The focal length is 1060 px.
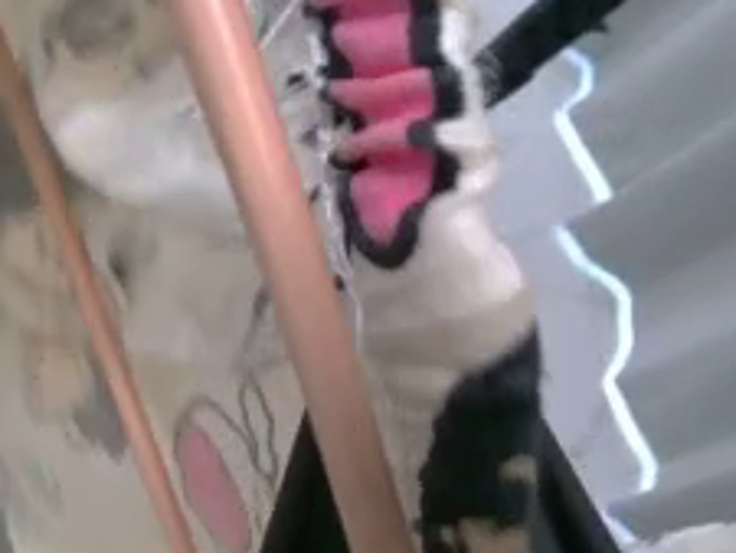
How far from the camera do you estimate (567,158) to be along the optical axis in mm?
1654

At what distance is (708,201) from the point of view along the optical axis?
1447 mm

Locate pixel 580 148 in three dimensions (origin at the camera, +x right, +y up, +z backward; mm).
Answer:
(325, 192, -1663)

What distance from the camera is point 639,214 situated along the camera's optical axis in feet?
5.02

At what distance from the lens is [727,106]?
56.66 inches

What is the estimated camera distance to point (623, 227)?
155.3cm

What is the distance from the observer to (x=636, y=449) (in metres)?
1.48

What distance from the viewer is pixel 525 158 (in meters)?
1.60

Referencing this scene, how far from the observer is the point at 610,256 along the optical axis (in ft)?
5.17

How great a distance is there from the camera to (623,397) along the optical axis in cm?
151.0
